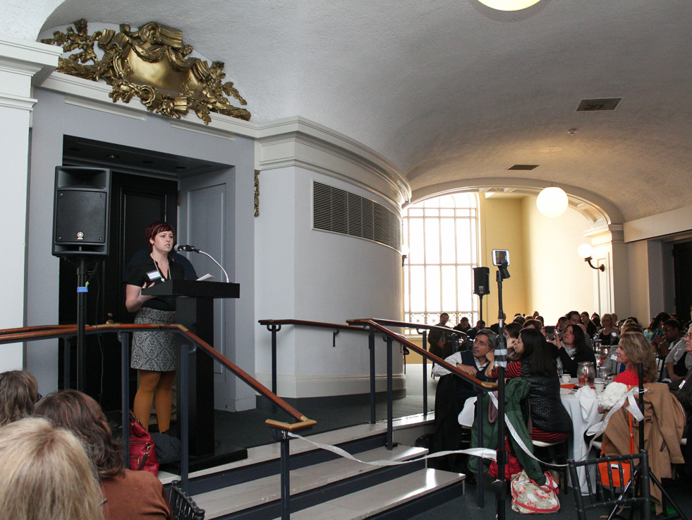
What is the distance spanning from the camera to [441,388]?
4634mm

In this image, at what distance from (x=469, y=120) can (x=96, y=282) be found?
5127 millimetres

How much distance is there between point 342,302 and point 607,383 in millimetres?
2649

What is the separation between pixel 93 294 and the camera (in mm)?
5055

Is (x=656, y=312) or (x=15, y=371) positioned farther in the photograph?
(x=656, y=312)

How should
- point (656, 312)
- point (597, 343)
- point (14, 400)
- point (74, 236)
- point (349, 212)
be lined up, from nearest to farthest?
point (14, 400) → point (74, 236) → point (349, 212) → point (597, 343) → point (656, 312)

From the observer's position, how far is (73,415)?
5.87 feet

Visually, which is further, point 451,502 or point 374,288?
point 374,288

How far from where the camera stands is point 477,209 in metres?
17.9

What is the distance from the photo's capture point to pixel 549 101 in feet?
24.4

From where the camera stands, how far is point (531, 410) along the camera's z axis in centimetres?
410

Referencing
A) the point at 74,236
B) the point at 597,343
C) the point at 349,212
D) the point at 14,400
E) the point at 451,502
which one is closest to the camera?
the point at 14,400

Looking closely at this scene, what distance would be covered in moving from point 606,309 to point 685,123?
19.1ft

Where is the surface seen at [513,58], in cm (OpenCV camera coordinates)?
(175, -210, 617)

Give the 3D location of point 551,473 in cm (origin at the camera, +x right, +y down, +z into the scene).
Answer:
(143, 148, 411)

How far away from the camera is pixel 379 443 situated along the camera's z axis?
4.41 m

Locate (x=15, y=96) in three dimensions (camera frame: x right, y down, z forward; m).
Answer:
(-2.07, -1.02, 3.78)

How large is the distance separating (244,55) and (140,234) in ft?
6.21

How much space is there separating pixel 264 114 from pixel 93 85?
1.67 metres

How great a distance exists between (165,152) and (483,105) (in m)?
4.15

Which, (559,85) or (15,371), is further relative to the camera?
(559,85)

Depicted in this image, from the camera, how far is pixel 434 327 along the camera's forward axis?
579 centimetres

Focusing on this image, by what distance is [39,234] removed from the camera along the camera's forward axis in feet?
13.6
